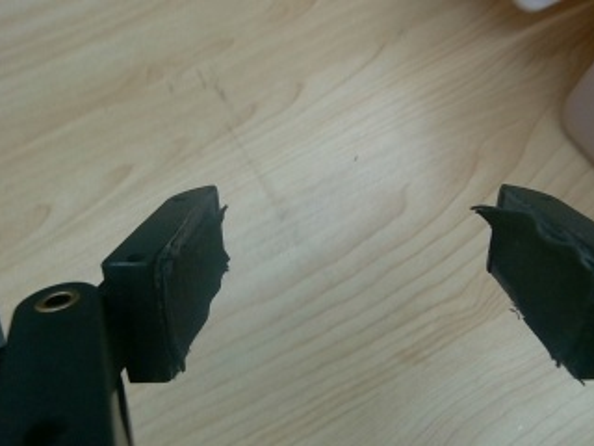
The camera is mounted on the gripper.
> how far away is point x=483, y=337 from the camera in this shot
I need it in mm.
194
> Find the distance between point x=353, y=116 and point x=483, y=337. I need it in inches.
5.8
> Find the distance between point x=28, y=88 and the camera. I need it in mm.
279
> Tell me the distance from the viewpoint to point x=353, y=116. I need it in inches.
9.8
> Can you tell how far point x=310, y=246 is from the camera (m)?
0.220
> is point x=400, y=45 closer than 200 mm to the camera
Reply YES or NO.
NO
